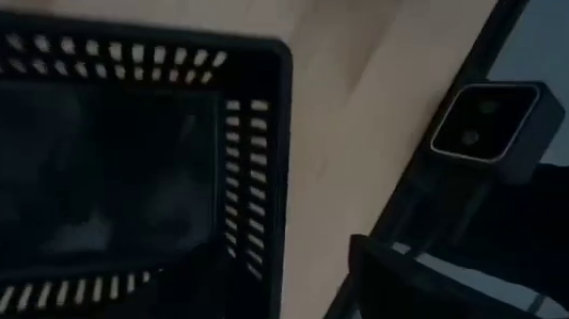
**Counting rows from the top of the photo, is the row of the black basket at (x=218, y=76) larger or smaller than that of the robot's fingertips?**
Smaller

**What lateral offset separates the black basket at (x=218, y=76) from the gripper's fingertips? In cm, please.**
Left by 3.0 centimeters

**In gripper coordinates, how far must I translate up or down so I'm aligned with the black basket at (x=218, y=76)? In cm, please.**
Up by 5.1 centimeters

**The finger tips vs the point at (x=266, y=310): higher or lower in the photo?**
Higher

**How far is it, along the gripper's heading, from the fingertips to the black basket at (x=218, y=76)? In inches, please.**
2.5 inches

